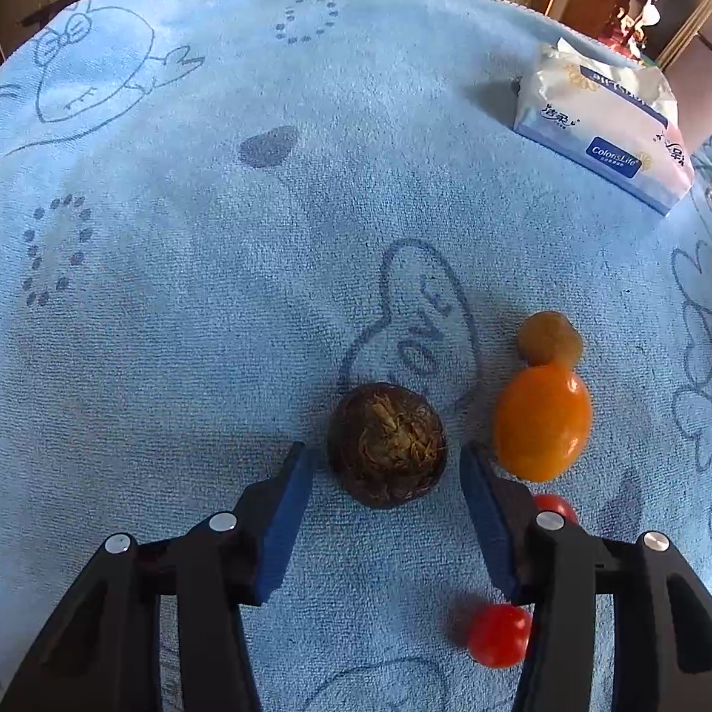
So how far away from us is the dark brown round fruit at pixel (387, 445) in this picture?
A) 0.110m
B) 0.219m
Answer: A
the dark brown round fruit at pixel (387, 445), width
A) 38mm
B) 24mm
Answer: A
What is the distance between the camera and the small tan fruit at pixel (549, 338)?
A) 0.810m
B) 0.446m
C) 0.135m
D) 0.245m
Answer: C
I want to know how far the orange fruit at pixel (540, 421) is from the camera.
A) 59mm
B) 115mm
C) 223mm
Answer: B
